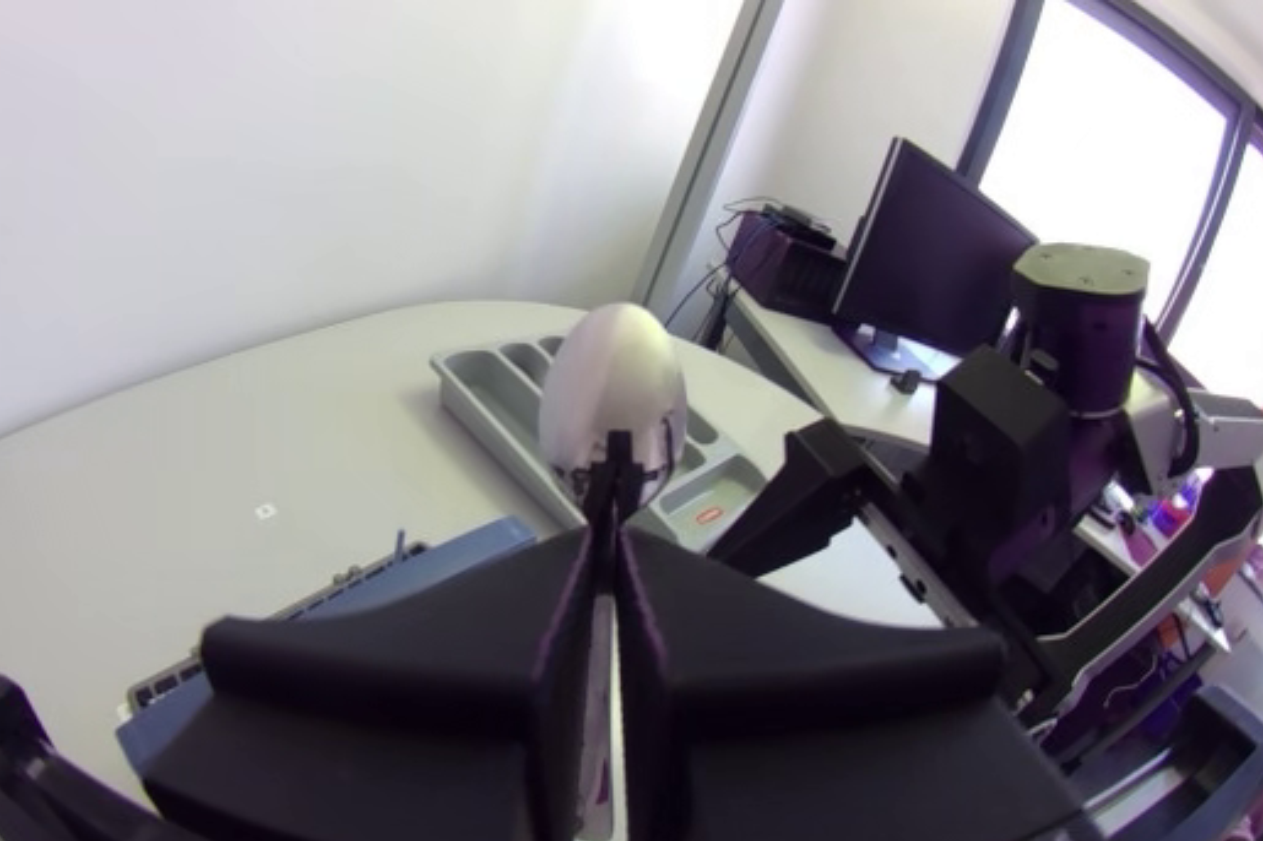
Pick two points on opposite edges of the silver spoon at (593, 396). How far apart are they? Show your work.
Physical size ≈ 3.1 cm
Edges: (543, 391), (684, 407)
Apparent size = sqrt((684 - 543)^2 + (407 - 391)^2) = 142 px
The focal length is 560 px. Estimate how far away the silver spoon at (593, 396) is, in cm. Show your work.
Distance from the camera = focal length * physical size / apparent size = 560 * 3.1 / 142 = 12.2 cm
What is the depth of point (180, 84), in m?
0.368
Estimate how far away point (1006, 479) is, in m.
0.140
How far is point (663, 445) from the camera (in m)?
0.118
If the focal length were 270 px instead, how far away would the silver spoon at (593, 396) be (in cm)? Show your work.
Distance from the camera = focal length * physical size / apparent size = 270 * 3.1 / 142 = 5.9 cm
